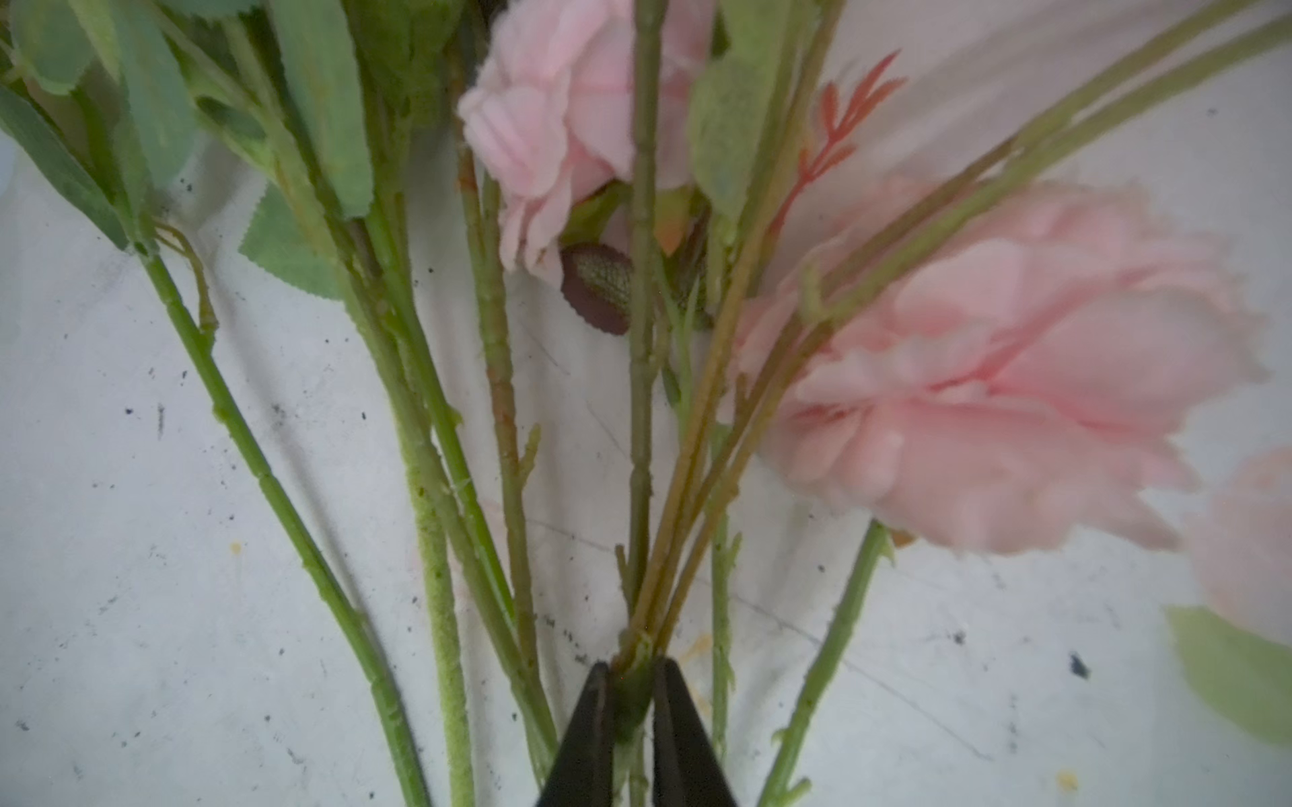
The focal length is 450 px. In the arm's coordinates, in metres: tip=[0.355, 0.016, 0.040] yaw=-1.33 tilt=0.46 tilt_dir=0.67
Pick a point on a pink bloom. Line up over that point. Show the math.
Pink bloom: pixel (545, 110)
Where the gripper would land: (637, 679)
Error right in the image ≈ -0.016 m
Error up in the image ≈ 0.104 m
Image right, in the arm's axes = (cos(yaw), sin(yaw)) = (cos(-1.33), sin(-1.33)) = (0.238, -0.971)
Image up, in the arm's axes = (-sin(yaw), cos(yaw)) = (0.971, 0.238)
Move = error right × image right + error up × image up = -0.016 × (0.238, -0.971) + 0.104 × (0.971, 0.238) = (0.097, 0.040) m
New position = tip + move = (0.355, 0.016) + (0.097, 0.040) = (0.452, 0.056) m
Length of the move = √(0.097² + 0.040²) = 0.105 m
Lined up before the move (within 0.02 m)? 0.105 ≥ 0.02, so no
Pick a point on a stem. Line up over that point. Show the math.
Stem: pixel (872, 550)
Where the gripper would land: (637, 679)
Error right in the image ≈ 0.054 m
Error up in the image ≈ 0.021 m
Image right, in the arm's axes = (cos(yaw), sin(yaw)) = (cos(-1.33), sin(-1.33)) = (0.238, -0.971)
Image up, in the arm's axes = (-sin(yaw), cos(yaw)) = (0.971, 0.238)
Move = error right × image right + error up × image up = 0.054 × (0.238, -0.971) + 0.021 × (0.971, 0.238) = (0.033, -0.047) m
New position = tip + move = (0.355, 0.016) + (0.033, -0.047) = (0.388, -0.031) m
Length of the move = √(0.033² + (-0.047)²) = 0.057 m
Lined up before the move (within 0.02 m)? 0.057 ≥ 0.02, so no
